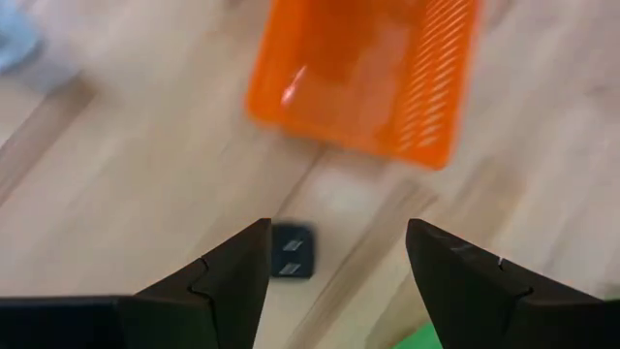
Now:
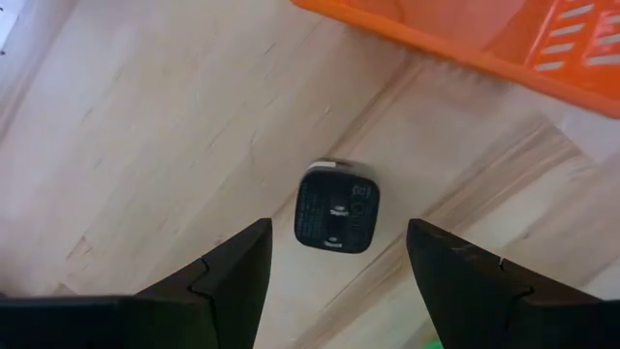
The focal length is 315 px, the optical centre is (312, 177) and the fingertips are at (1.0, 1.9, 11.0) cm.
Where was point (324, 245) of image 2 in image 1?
[283, 274]
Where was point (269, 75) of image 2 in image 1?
[228, 165]
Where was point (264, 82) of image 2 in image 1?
[224, 170]
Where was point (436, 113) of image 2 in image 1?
[343, 185]
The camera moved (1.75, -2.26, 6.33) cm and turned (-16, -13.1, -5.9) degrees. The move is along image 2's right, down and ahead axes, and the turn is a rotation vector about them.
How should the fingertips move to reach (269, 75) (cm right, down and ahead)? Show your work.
In image 1: (228, 165)
Lens distortion: small
Without the rotation = (228, 165) rotated by (16, 13.1, 5.9) degrees = (306, 70)
Parallax in x = 306 - 269 = 37 px
Pixels from centre = 306 - 312 = -6 px
Depth = (focal length × move right - pixels from centre × move ahead) / parallax = (315 × 1.75 - (-6) × 6.33) / 37 = (551.25 - (-37.98)) / 37 = 589.23 / 37 = 15.9 cm
Right of the camera = (x - centre x) × depth / focal length = (269 - 312) × 15.9 / 315 = -2.2 cm
Down from the camera = (y - centre y) × depth / focal length = (75 - 177) × 15.9 / 315 = -5.1 cm
From the fingertips = (right, down, depth) - fingertips = (-2.2, -5.1, 15.9) - (1.0, 1.9, 11.0) = (-3.2, -7.0, 4.9) cm
Is that point where the fingertips would close? no
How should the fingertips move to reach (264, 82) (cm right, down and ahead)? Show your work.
In image 1: (224, 170)
Lens distortion: small
Without the rotation = (224, 170) rotated by (16, 13.1, 5.9) degrees = (302, 75)
Parallax in x = 302 - 264 = 38 px
Pixels from centre = 302 - 312 = -10 px
Depth = (focal length × move right - pixels from centre × move ahead) / parallax = (315 × 1.75 - (-10) × 6.33) / 38 = (551.25 - (-63.3)) / 38 = 614.55 / 38 = 16.2 cm
Right of the camera = (x - centre x) × depth / focal length = (264 - 312) × 16.2 / 315 = -2.5 cm
Down from the camera = (y - centre y) × depth / focal length = (82 - 177) × 16.2 / 315 = -4.9 cm
From the fingertips = (right, down, depth) - fingertips = (-2.5, -4.9, 16.2) - (1.0, 1.9, 11.0) = (-3.5, -6.8, 5.2) cm
Is that point where the fingertips would close? no
